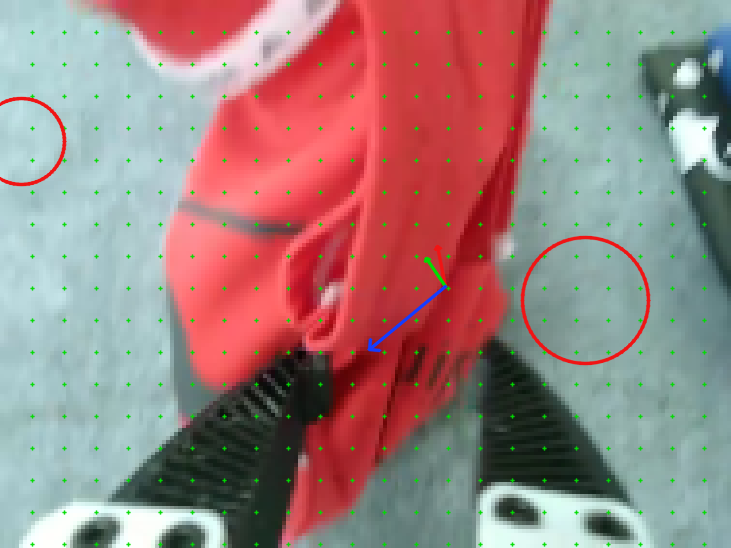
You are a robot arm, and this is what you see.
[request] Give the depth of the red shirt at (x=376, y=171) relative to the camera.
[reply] 0.080m.
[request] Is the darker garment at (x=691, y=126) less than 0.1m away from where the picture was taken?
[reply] No.
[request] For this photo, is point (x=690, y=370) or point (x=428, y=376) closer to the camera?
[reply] Point (x=428, y=376).
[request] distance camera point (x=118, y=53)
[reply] 0.192m.
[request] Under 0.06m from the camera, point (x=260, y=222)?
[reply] No.
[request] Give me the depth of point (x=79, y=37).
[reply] 0.191m.
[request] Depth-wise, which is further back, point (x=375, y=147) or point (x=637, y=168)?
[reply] Point (x=637, y=168).
